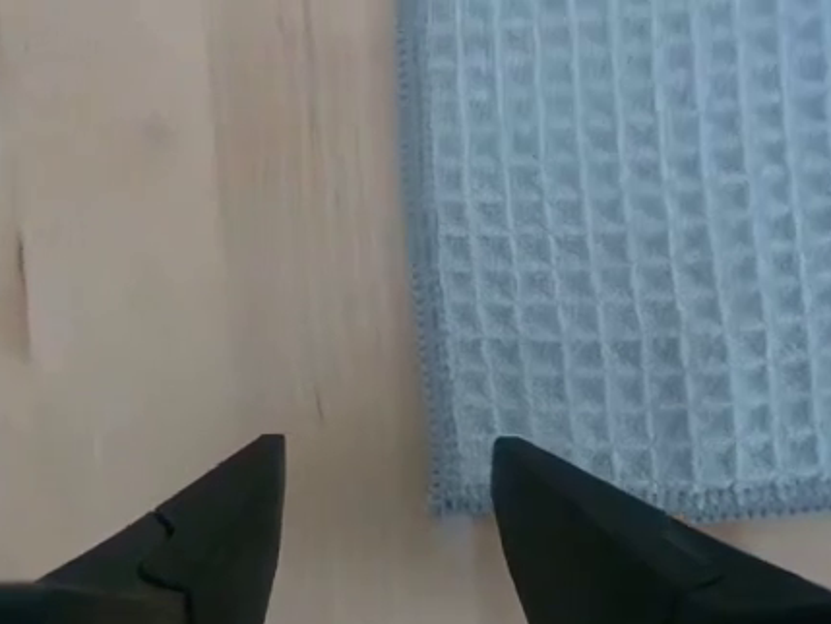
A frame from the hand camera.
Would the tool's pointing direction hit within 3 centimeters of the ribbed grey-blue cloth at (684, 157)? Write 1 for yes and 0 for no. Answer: 0
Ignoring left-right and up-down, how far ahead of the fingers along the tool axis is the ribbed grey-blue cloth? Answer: 2.8 centimeters
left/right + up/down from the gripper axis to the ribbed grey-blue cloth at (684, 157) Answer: 5.4 centimeters to the right, then 4.9 centimeters up
